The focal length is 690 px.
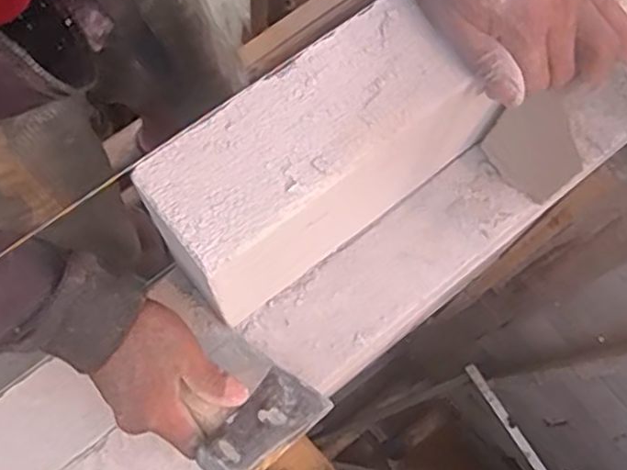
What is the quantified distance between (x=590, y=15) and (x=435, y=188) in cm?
22.0

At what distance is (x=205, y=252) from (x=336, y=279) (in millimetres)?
210

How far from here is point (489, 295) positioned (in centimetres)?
175.7

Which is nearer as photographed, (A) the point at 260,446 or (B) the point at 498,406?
(A) the point at 260,446

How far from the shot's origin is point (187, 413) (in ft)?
1.513

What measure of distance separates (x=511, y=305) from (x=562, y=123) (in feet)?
4.177

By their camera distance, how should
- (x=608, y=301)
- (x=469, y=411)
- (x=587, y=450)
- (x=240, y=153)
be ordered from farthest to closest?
(x=469, y=411) > (x=587, y=450) > (x=608, y=301) > (x=240, y=153)

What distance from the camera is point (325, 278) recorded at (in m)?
0.563

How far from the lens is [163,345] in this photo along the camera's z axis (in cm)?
44.7

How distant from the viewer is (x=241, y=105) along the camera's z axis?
397 millimetres

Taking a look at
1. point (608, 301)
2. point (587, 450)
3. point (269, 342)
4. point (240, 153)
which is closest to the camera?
point (240, 153)

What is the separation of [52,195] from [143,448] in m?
0.250

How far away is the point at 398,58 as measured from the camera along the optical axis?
0.408 meters

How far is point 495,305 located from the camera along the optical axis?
70.20 inches

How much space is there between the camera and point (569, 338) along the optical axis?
1.476 metres

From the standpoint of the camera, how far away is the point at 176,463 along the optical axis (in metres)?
0.525

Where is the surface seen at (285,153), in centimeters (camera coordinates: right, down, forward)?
(-1.5, -4.5, 38.8)

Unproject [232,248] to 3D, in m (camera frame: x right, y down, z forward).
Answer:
(-0.043, 0.007, 0.371)

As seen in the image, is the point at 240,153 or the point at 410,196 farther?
the point at 410,196

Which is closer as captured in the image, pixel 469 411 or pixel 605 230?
pixel 605 230

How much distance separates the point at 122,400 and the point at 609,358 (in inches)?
41.74

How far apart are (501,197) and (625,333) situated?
0.793 m

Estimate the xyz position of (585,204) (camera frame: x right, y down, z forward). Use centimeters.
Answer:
(41.7, -4.7, 106.3)
